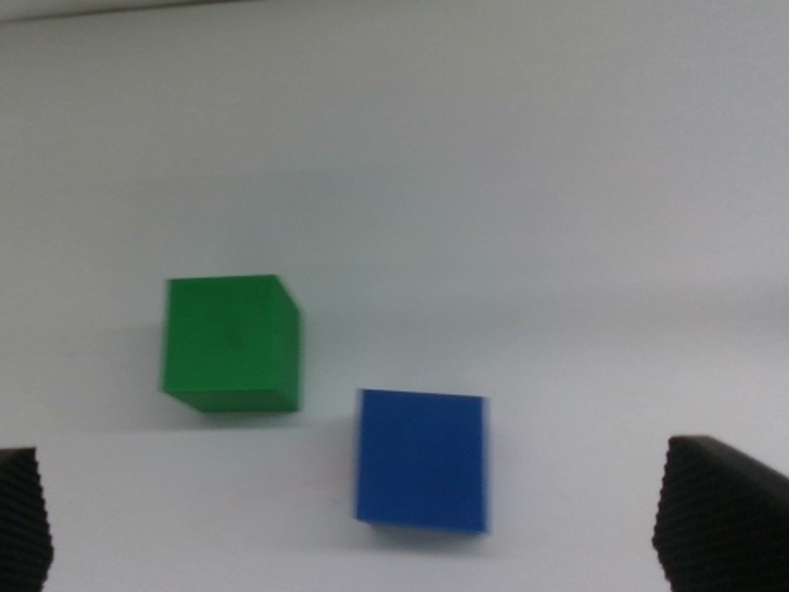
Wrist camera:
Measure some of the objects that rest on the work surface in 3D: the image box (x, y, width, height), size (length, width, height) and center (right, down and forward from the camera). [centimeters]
- green cube: [163, 275, 138, 138], [5.5, 5.4, 5.1], [-6.9, 2.6, 33.6] cm

